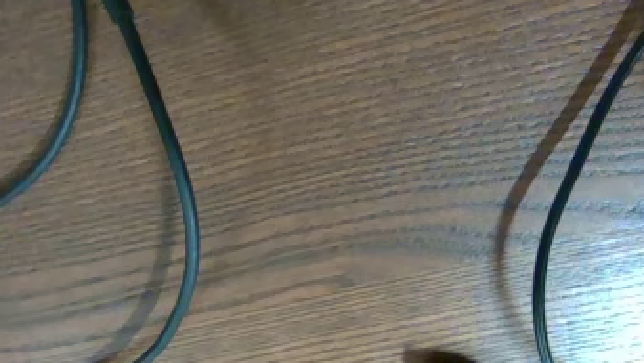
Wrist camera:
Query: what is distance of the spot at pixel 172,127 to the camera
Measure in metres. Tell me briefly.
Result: 0.190 m, roughly.
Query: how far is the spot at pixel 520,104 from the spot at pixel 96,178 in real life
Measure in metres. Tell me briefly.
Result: I'd say 0.133 m.
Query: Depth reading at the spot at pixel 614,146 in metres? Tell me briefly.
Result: Roughly 0.182 m from the viewpoint.
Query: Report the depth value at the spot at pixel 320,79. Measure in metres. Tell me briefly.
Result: The depth is 0.186 m.
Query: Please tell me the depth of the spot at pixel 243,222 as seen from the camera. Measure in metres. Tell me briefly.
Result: 0.199 m or so.
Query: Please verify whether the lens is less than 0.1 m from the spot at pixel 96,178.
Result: No.
